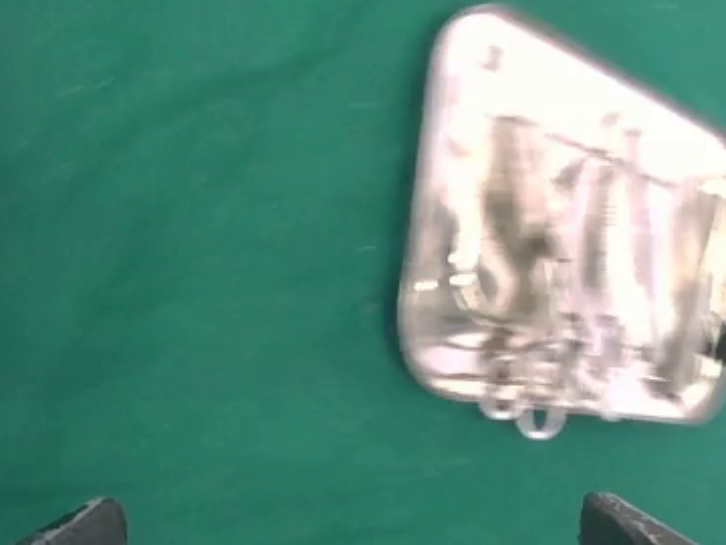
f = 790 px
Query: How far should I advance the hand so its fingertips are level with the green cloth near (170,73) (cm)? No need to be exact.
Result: 16
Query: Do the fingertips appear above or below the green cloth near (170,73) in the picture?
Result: below
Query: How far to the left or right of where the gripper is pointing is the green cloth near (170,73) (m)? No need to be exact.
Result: 0.06 left
